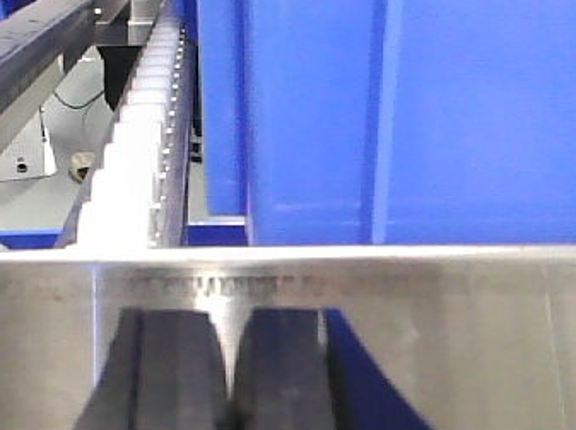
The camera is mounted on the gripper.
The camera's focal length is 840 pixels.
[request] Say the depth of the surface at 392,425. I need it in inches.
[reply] The surface at 392,425 appears at a camera distance of 3.5 in.
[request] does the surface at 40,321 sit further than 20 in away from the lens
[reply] no
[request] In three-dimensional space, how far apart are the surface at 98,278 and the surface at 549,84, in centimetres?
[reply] The straight-line distance between the surface at 98,278 and the surface at 549,84 is 11.8 cm.
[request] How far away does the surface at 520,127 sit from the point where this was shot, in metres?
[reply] The estimated depth of the surface at 520,127 from the camera is 0.220 m.
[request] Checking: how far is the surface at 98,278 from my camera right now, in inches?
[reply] From where the picture was taken, the surface at 98,278 is about 7.7 in away.
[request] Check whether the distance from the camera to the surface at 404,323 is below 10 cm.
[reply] no
